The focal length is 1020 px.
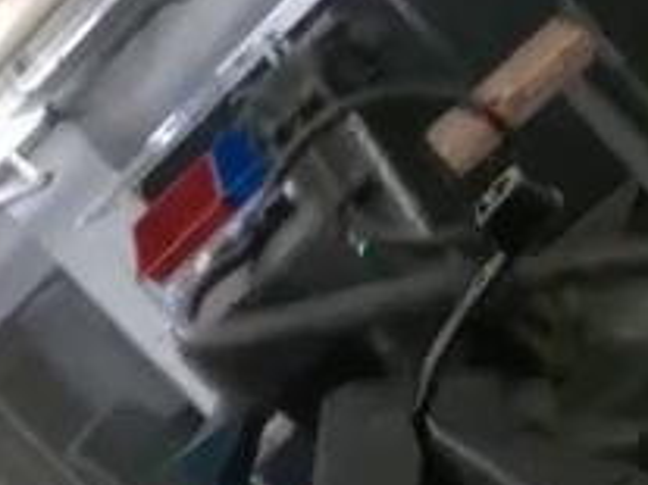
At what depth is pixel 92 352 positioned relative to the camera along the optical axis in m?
4.624

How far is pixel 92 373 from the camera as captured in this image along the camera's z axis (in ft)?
15.173

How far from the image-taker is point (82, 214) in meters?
4.741

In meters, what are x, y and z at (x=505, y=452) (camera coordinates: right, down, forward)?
(0.016, 0.018, 0.088)

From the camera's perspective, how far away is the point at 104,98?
476.7 cm

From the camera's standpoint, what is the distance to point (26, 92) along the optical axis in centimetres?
465.8

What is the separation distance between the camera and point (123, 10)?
184.34 inches

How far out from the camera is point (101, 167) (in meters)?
4.755

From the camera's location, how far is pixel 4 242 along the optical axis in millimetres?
4733

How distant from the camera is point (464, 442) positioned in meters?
0.091
